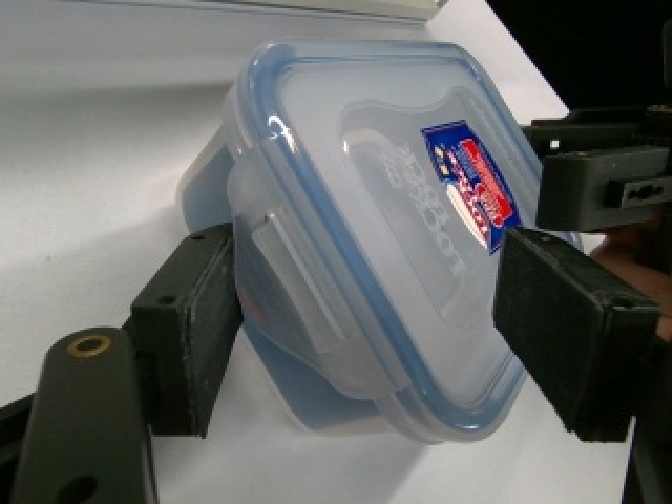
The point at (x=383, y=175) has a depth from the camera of 4.5 inches.
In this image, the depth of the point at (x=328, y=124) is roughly 3.9 inches.
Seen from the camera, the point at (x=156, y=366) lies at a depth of 2.6 inches.
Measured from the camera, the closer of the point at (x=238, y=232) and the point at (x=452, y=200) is the point at (x=238, y=232).
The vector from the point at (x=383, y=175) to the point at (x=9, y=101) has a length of 3.8 inches.
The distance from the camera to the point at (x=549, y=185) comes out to 5.4 inches.
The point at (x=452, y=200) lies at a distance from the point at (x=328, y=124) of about 1.6 inches.
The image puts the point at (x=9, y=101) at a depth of 4.5 inches.
